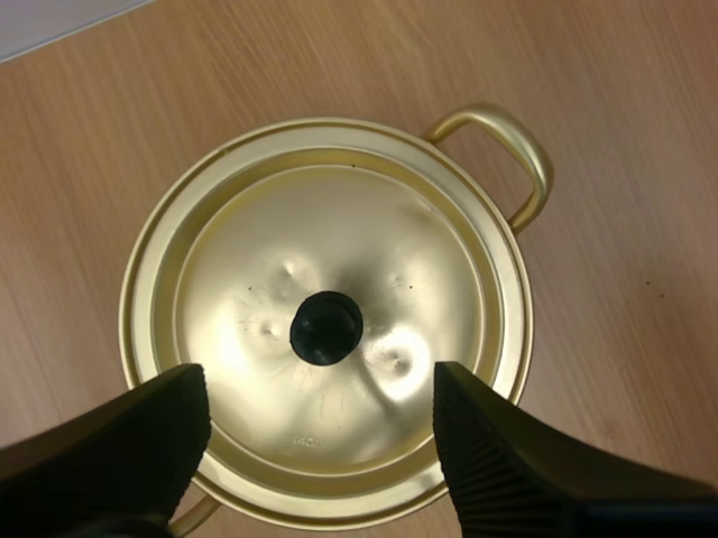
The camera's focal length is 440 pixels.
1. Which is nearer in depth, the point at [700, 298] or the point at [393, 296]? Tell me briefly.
The point at [393, 296], it seems.
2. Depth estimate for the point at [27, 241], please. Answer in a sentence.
That's 252 mm.
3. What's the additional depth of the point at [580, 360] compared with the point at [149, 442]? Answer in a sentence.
I'd say 154 mm.
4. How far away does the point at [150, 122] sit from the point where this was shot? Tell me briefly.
249 mm.
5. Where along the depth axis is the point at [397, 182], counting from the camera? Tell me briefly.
Close to 179 mm.
